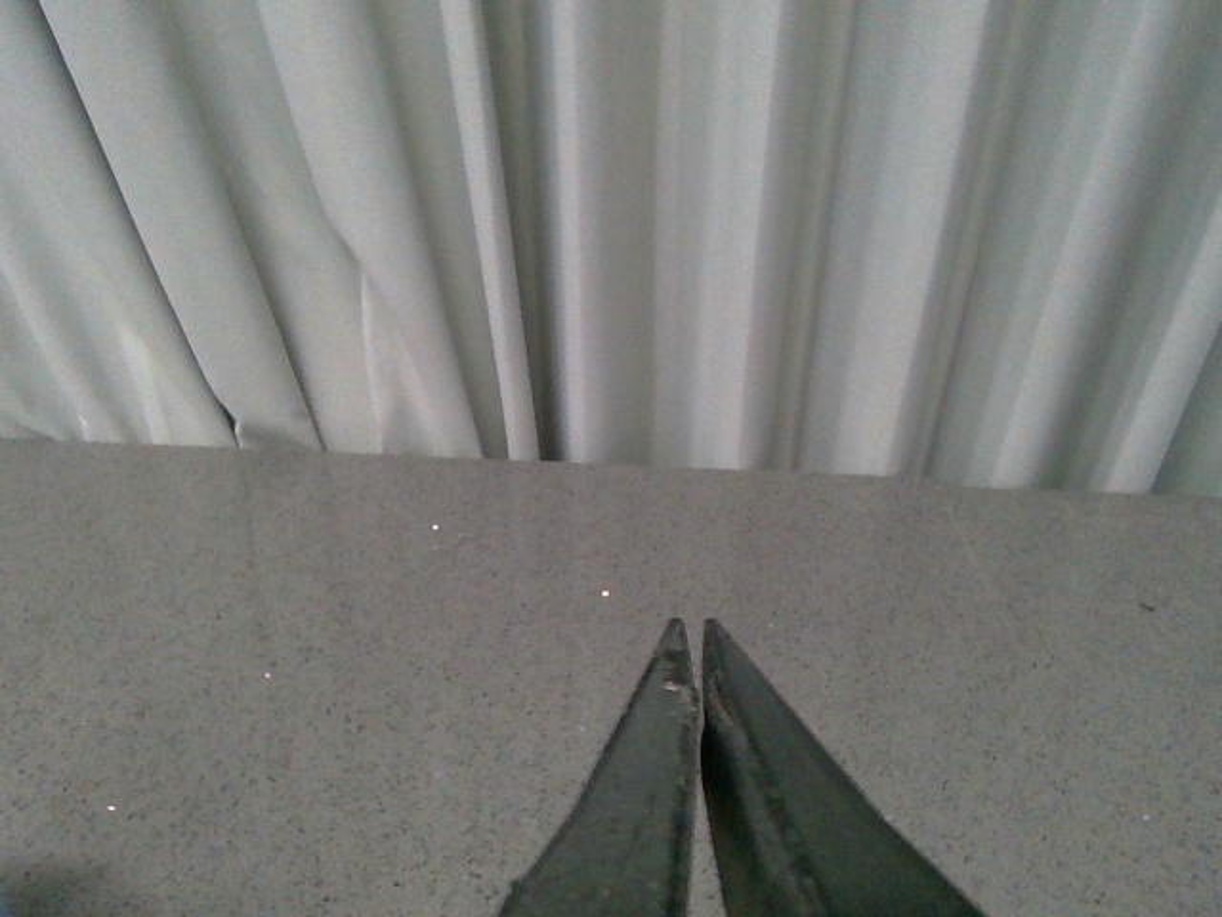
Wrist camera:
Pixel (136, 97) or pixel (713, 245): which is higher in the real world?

Pixel (136, 97).

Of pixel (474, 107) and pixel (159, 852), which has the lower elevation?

Pixel (159, 852).

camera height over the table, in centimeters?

35.3 cm.

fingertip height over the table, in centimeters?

28.2 cm.

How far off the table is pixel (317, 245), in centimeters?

19.2 cm.

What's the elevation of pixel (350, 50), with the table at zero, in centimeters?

33.5 cm.

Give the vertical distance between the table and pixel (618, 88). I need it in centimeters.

30.8 cm.

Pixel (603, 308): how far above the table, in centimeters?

14.4 cm.

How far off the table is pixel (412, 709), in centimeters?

0.0 cm.

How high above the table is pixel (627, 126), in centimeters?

28.2 cm.

